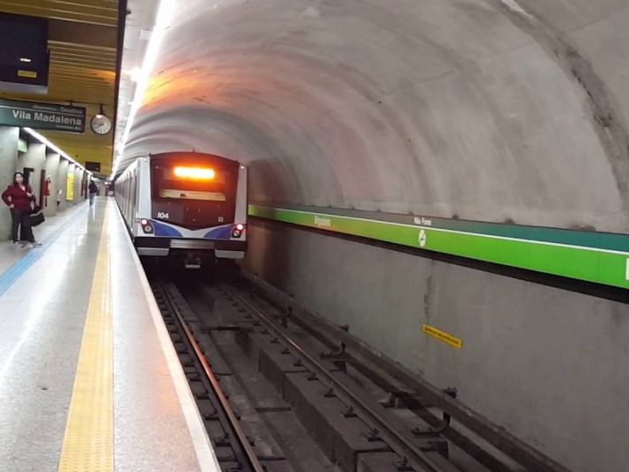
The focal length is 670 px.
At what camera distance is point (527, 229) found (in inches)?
226

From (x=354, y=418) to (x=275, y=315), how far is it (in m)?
6.20

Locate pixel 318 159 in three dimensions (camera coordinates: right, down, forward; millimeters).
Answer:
(78, -1283, 11251)

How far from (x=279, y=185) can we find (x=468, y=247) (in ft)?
28.1

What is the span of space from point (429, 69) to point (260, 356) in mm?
4993

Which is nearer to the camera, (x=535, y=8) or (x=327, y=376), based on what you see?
(x=535, y=8)

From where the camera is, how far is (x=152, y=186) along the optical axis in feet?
43.1

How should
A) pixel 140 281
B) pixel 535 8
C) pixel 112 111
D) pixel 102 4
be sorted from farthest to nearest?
pixel 112 111
pixel 140 281
pixel 102 4
pixel 535 8

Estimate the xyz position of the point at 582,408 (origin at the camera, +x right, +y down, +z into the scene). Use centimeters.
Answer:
(205, 132, 509)

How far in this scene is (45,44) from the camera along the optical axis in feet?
19.0

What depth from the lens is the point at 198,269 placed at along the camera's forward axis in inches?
716

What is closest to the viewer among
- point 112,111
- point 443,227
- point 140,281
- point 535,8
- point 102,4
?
point 535,8

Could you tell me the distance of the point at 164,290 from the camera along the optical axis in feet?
47.6

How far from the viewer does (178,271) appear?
1792 centimetres

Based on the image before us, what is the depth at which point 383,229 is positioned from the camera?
897 centimetres

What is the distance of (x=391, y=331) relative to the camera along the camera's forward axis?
28.9 feet

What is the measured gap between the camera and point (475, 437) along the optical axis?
253 inches

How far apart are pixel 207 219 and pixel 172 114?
276 cm

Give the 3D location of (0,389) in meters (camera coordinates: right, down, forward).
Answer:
(-1.91, 0.93, 4.20)

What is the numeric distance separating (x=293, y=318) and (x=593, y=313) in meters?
7.61

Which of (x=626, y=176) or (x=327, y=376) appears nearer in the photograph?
(x=626, y=176)

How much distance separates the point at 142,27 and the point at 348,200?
17.6 feet

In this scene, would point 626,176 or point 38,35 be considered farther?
point 38,35
